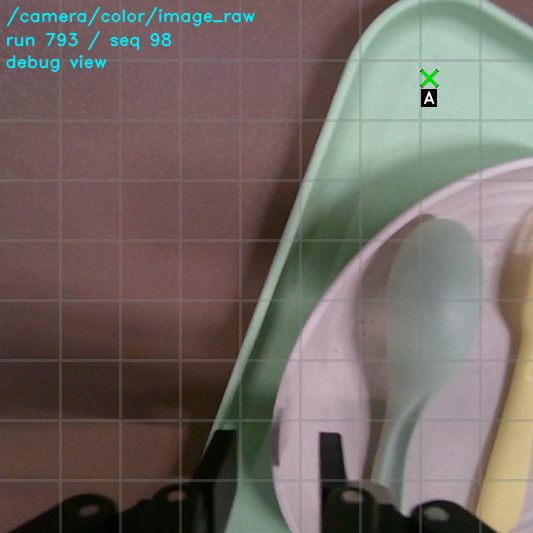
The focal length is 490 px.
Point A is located 6 inches from the end effector's fingertips.
